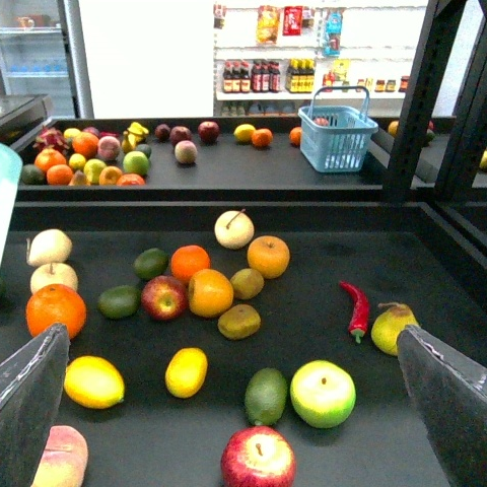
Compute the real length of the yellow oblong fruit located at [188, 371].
3.2 inches
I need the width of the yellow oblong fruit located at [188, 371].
2.2 inches
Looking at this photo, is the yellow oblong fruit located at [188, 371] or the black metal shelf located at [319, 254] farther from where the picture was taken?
The black metal shelf
